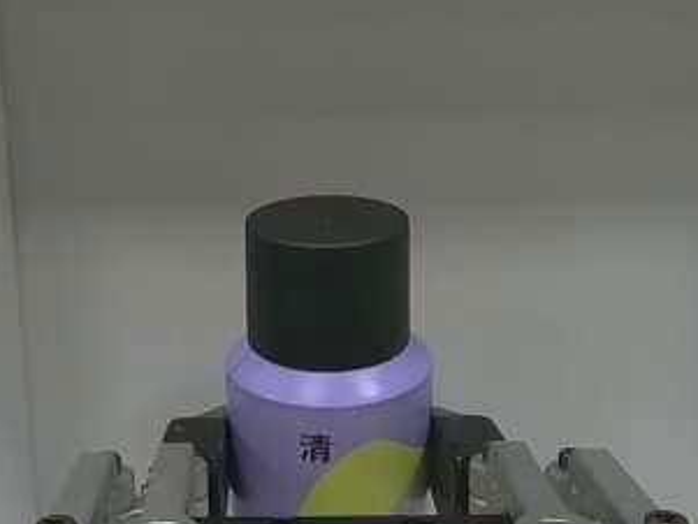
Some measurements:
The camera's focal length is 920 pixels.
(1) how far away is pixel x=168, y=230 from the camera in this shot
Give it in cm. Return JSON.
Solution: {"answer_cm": 26.6}
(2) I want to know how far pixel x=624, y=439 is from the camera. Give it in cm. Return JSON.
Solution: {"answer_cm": 29.0}
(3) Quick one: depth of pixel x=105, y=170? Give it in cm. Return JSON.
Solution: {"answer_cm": 26.3}
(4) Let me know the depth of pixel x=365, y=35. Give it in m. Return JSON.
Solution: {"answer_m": 0.260}
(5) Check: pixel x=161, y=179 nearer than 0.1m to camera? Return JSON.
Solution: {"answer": false}
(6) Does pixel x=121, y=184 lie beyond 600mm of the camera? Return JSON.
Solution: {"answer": false}
